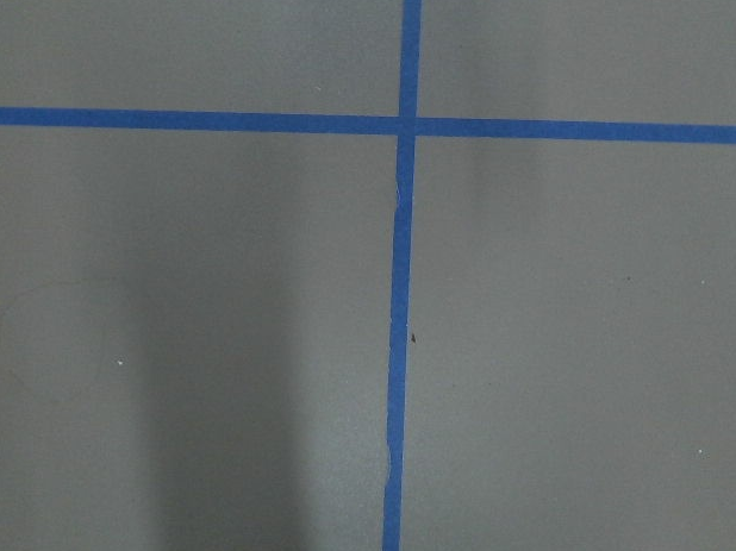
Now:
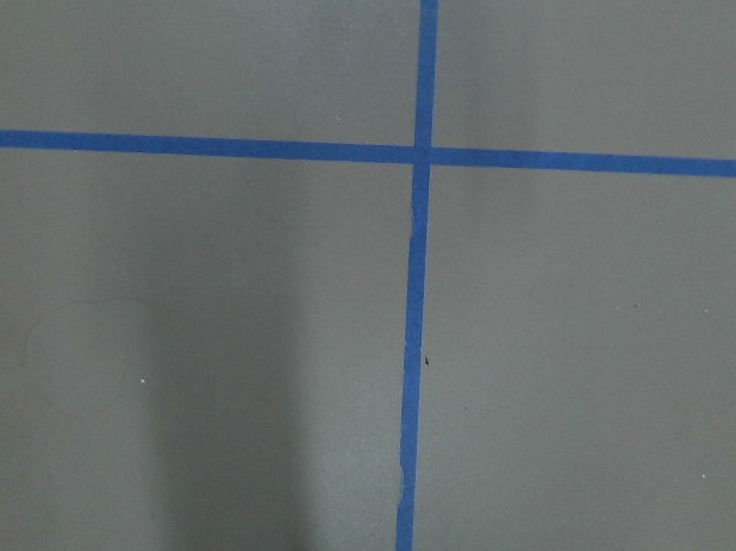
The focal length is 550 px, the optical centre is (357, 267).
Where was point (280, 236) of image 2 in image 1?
[261, 211]
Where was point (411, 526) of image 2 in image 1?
[399, 507]
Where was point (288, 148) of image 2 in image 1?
[268, 120]
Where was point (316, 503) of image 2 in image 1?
[301, 484]
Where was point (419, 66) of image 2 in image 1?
[403, 32]
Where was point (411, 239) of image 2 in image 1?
[396, 214]
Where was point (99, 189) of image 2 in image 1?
[75, 165]
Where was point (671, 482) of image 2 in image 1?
[665, 461]
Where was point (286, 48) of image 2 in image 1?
[264, 15]
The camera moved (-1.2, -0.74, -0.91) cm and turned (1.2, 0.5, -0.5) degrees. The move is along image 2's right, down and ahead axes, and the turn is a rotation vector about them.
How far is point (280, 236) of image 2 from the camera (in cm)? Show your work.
Match in image 1: (261, 211)
Lens distortion: small
With the camera's turn undone = (261, 211) rotated by (-1.2, -0.5, 0.5) degrees = (257, 222)
Shift in x = 257 − 280 = -23 px
Pixels from centre = 257 − 357 = -100 px
Depth = (focal length × move right − pixels from centre × move ahead) / shift = (550 × (-1.2) − (-100) × (-0.91)) / (-23) = (-660 − 91) / (-23) = -751 / (-23) = 32.7 cm
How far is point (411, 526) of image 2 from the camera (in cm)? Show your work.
Match in image 1: (399, 507)
Lens distortion: small
With the camera's turn undone = (399, 507) rotated by (-1.2, -0.5, 0.5) degrees = (392, 521)
Shift in x = 392 − 411 = -19 px
Pixels from centre = 392 − 357 = 35 px
Depth = (focal length × move right − pixels from centre × move ahead) / shift = (550 × (-1.2) − 35 × (-0.91)) / (-19) = (-660 − (-31.85)) / (-19) = -628.15 / (-19) = 33.1 cm
